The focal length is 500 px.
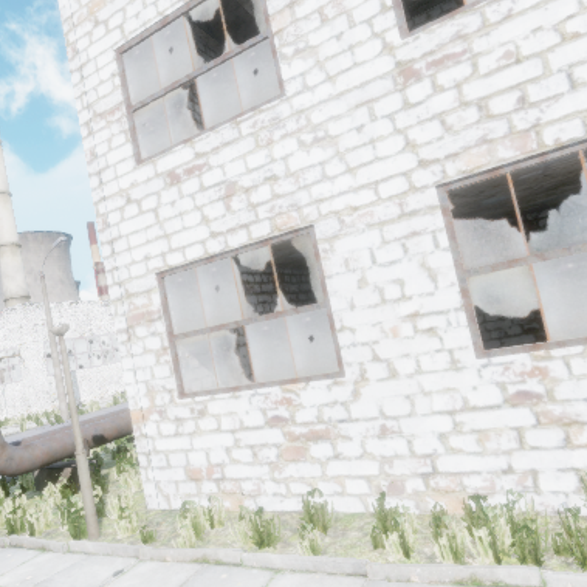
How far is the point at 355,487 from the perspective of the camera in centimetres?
672

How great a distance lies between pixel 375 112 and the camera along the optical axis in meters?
6.54

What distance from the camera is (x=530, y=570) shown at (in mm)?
4489

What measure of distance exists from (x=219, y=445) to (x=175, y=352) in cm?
164

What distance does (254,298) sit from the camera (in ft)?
41.6

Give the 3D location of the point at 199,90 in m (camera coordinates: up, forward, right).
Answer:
(5.12, 12.41, -2.44)

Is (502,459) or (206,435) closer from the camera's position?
(502,459)

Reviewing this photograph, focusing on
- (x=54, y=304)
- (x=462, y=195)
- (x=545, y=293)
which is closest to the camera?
(x=462, y=195)

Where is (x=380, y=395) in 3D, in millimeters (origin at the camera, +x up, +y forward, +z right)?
(-1329, 6566, 1079)

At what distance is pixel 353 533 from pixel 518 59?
5.76 meters

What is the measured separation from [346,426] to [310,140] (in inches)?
154

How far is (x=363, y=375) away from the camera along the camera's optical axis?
665 cm

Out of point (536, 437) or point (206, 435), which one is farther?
point (206, 435)

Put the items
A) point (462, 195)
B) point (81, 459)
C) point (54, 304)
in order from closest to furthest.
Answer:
point (81, 459)
point (462, 195)
point (54, 304)

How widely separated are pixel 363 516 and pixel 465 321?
2.83 m

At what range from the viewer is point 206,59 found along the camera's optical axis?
1315 cm

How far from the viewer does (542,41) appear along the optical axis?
5.79m

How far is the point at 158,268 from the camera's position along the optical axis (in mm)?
8026

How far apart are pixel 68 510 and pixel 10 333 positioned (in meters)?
29.8

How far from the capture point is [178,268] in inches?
311

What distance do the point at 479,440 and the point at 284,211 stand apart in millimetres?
3818

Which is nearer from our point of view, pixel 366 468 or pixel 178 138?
pixel 366 468

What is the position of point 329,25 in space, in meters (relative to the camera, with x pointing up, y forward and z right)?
(3.56, 6.77, 0.43)
